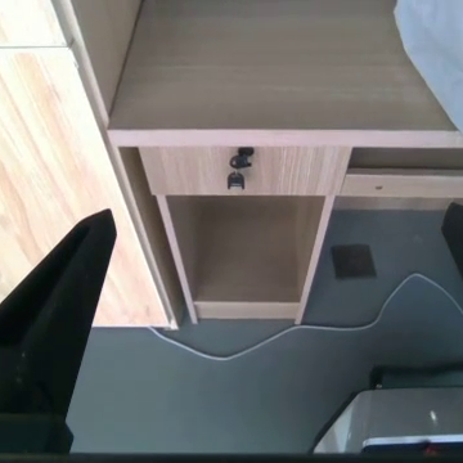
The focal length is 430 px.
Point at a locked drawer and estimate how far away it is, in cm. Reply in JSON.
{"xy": [216, 171], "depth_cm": 62.3}
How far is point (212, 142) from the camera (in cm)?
56.4
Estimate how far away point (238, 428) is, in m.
1.02
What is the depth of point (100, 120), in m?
0.55
